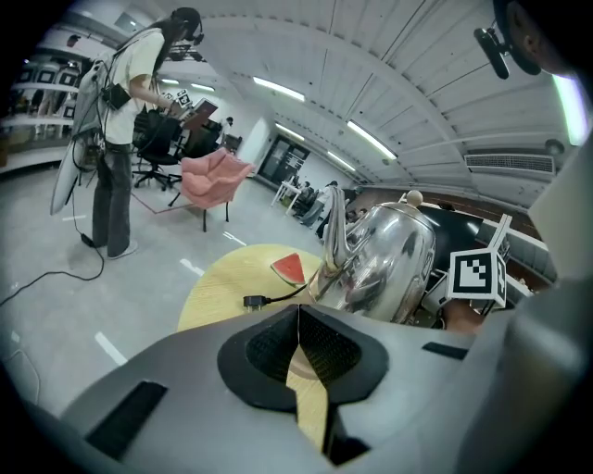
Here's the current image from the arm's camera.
**In terms of depth, which comes first from the camera: point (249, 290) or point (334, 174)?**
Point (249, 290)

**Estimate depth: point (195, 258).**
3.5 feet

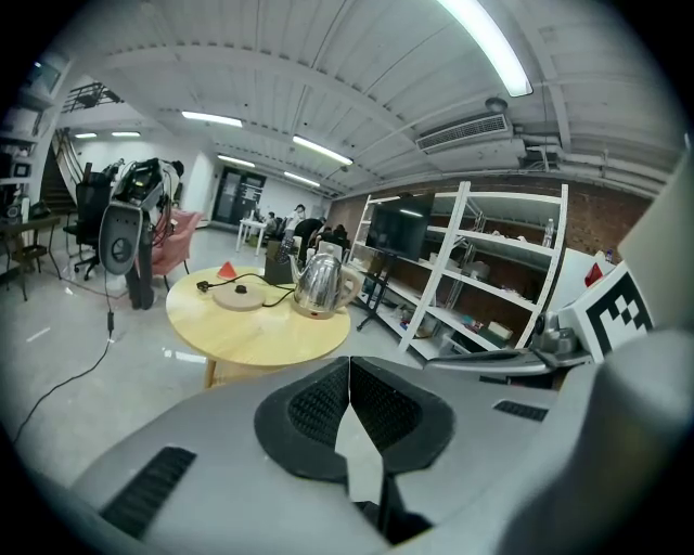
**In terms of depth, which comes first from the camera: point (251, 283) or point (410, 256)?**
Point (251, 283)

**Estimate depth: point (266, 166).**
14.9 feet

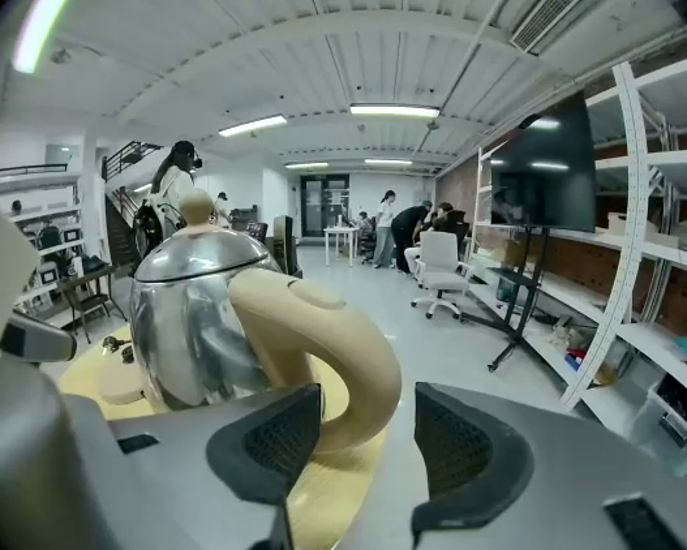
**In terms of depth, which comes first from the camera: point (428, 149) or point (360, 276)?**
Point (360, 276)

**Estimate depth: point (385, 253).**
12.5 feet

